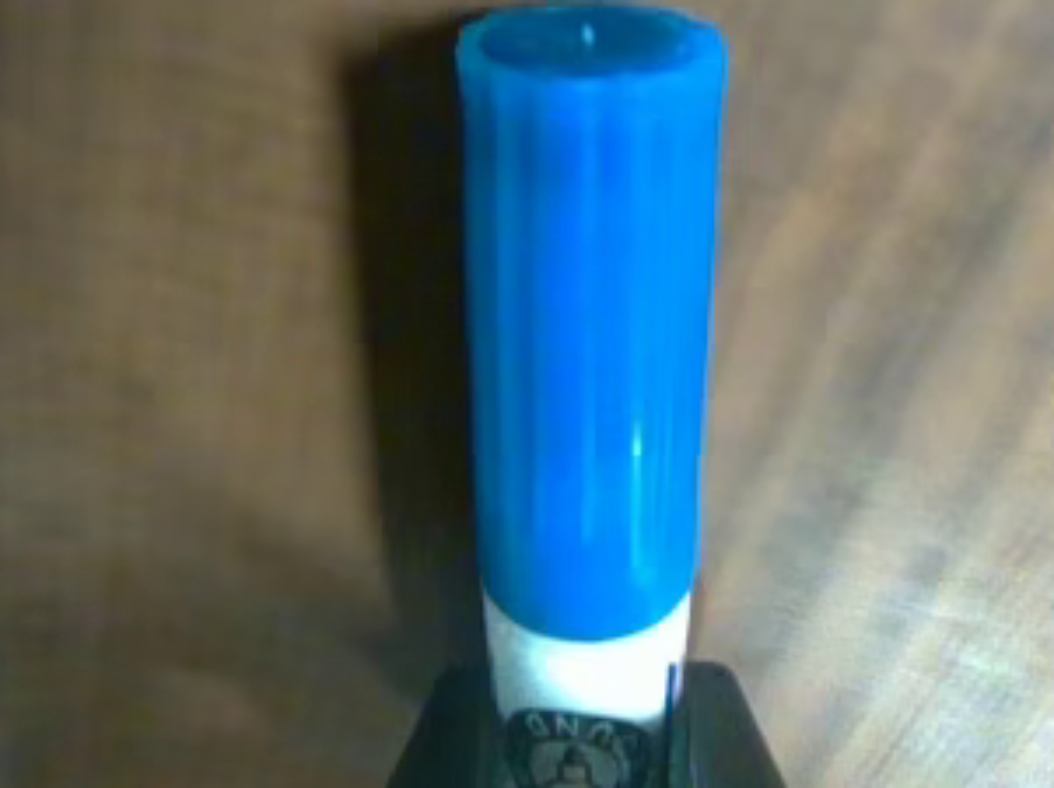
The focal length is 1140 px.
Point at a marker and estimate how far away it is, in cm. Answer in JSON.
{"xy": [590, 75], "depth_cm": 5.9}
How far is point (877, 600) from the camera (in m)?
0.096
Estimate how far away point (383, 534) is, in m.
0.088
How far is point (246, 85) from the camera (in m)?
0.069
